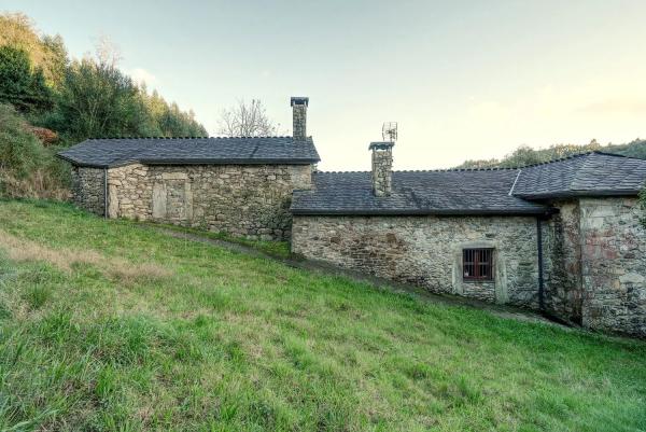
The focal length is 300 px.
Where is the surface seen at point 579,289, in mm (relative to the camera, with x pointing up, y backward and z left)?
(-2152, -8938, -7547)

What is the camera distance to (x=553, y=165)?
38.6 feet

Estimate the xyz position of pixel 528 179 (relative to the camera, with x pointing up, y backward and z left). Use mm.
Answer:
(1441, -11969, -8072)

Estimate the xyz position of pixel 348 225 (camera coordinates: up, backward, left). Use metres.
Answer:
(-0.34, -10.64, -0.89)

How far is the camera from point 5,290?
11.9 feet

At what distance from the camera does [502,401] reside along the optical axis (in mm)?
3922

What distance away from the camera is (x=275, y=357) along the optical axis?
3.83 m

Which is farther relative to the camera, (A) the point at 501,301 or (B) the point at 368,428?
(A) the point at 501,301

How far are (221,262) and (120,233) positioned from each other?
3853mm

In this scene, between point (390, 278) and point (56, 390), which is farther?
point (390, 278)

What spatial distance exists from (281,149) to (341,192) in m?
3.57

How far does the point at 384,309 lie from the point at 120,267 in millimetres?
5777

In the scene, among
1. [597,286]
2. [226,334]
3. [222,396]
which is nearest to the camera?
[222,396]

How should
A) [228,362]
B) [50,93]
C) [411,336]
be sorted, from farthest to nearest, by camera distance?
[50,93]
[411,336]
[228,362]

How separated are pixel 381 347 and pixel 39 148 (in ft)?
59.8

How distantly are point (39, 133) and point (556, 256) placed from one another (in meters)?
28.5

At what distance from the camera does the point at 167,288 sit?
216 inches

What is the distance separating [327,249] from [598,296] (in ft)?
26.4

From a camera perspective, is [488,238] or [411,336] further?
[488,238]

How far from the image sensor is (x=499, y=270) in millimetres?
10352

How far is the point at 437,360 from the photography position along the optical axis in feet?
16.0

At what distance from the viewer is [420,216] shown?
413 inches

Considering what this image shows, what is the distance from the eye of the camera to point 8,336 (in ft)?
8.91
